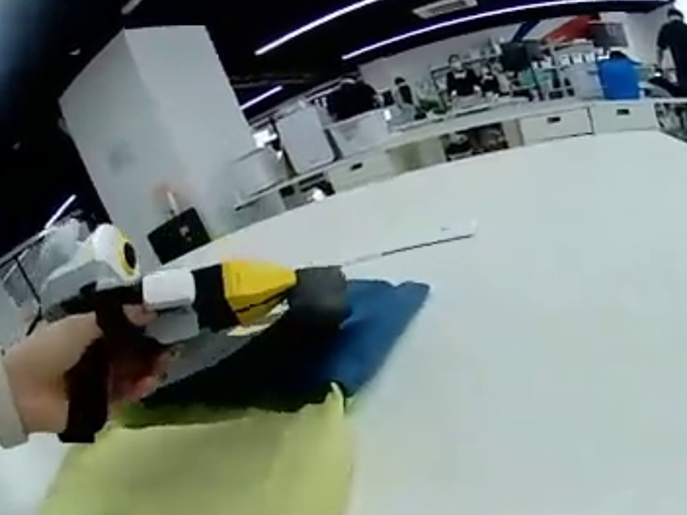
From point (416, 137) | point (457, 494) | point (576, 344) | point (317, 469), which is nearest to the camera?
point (457, 494)

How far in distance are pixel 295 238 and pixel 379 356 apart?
1.749 ft

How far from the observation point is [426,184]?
82.1 cm

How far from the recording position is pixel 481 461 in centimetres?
16.5

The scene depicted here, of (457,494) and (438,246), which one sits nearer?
(457,494)

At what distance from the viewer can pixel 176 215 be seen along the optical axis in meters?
2.711

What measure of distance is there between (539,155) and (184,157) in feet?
8.467

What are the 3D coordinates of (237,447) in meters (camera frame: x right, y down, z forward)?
(-0.071, 0.121, 0.241)

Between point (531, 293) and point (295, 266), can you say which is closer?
point (531, 293)

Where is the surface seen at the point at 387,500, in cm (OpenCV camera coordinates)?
(2.0, 11.1, 16.5)

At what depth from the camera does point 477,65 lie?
17.292 feet

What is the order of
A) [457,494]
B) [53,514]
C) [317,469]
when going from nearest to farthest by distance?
[457,494] → [317,469] → [53,514]

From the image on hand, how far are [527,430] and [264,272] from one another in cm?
17.8

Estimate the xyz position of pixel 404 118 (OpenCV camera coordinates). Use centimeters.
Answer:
(78.6, -192.3, 532.6)

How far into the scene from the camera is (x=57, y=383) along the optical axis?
20.5cm

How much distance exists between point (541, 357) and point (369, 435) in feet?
0.365

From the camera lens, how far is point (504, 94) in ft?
16.987

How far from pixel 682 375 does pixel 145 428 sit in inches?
16.07

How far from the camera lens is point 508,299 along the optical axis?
294 mm

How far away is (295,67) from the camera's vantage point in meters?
5.962

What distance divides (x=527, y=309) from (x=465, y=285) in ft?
0.251

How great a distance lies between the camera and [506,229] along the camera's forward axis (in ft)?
1.409

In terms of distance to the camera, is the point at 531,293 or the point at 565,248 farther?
the point at 565,248
